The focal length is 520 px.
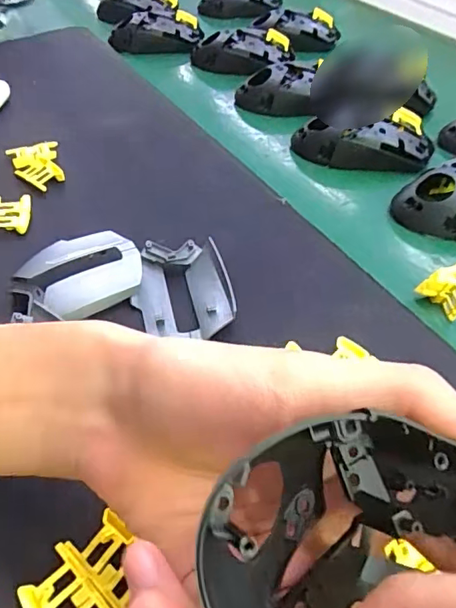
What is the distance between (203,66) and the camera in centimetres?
58.3

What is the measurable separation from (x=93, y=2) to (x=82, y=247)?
2.272 feet

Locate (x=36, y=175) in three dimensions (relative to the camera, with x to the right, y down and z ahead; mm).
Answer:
(-159, -107, 411)

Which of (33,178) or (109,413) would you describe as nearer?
(109,413)

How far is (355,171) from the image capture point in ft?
1.495

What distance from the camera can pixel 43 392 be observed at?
0.634 ft

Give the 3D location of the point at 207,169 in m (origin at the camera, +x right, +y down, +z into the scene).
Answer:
(-0.019, -0.119, 0.452)

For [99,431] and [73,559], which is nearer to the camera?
[99,431]

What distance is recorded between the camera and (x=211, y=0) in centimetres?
71.8

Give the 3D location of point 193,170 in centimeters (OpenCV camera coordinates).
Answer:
(-3.2, -12.1, 46.0)

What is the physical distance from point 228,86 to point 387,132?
201 millimetres

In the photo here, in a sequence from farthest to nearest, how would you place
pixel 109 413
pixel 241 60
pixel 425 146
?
pixel 241 60
pixel 425 146
pixel 109 413

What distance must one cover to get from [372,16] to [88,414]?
81.6cm

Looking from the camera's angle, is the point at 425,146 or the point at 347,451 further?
the point at 425,146

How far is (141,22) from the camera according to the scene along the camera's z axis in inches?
23.80

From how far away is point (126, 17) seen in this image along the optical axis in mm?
623

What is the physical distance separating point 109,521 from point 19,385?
3.01 inches

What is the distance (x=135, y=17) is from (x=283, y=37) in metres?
0.185

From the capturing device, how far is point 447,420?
5.55 inches

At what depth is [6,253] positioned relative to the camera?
0.372 meters

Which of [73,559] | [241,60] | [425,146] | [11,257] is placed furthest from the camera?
[241,60]

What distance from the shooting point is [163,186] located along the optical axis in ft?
1.546
